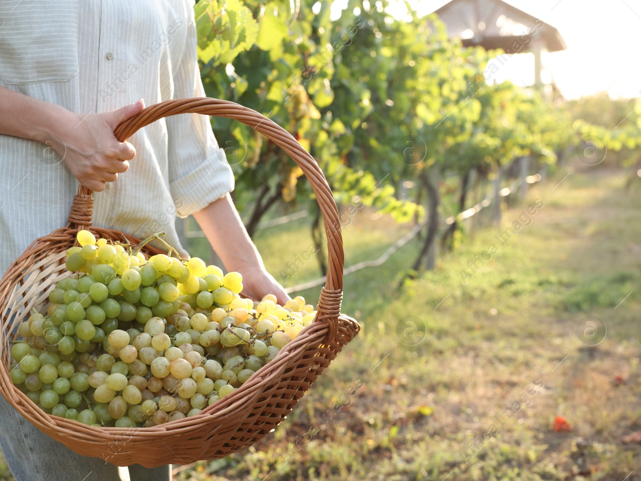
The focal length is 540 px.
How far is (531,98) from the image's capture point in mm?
9136

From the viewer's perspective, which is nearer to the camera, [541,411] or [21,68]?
[21,68]

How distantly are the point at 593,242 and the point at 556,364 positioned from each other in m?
4.68

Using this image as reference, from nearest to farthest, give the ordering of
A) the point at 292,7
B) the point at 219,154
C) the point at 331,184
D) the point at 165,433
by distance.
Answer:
the point at 165,433 < the point at 219,154 < the point at 292,7 < the point at 331,184

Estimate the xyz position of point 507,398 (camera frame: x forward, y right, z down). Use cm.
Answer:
(313, 108, 91)

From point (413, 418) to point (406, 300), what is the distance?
82.0 inches

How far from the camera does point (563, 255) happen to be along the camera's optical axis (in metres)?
6.84

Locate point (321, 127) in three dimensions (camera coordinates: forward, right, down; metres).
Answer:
(3.08, 0.01, -0.64)

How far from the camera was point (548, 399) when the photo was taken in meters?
3.13

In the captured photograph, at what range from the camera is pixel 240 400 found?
2.76 ft

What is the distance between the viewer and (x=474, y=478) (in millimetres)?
2337

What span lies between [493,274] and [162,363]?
214 inches

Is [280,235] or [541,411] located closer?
[541,411]

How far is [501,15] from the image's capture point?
13.9 meters

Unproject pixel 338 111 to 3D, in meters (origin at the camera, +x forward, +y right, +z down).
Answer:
(3.34, 0.11, -0.79)

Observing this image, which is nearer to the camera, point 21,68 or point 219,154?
point 21,68

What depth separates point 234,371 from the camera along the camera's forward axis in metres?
0.97

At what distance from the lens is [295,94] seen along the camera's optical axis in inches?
103

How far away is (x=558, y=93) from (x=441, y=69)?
1935 centimetres

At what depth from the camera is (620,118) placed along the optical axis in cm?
2444

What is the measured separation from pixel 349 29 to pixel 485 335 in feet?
8.05

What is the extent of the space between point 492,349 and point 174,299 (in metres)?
3.31

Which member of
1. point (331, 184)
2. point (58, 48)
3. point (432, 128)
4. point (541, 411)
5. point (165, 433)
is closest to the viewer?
point (165, 433)
